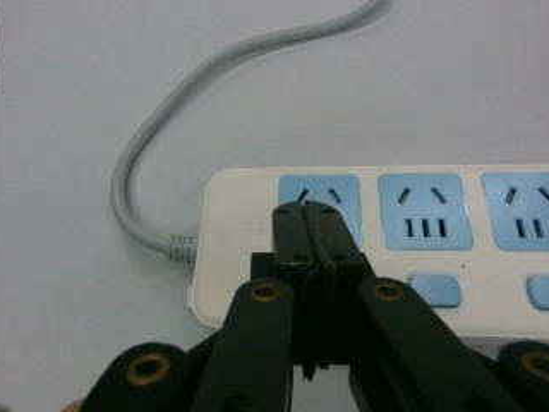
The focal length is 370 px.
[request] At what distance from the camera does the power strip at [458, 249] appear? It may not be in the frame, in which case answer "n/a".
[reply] Approx. 14.2 centimetres.
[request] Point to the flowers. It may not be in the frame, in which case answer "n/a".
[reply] n/a
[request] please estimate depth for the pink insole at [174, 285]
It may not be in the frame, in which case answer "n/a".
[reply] n/a
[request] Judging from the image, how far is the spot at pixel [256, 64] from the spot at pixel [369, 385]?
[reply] Approx. 21.0 centimetres.
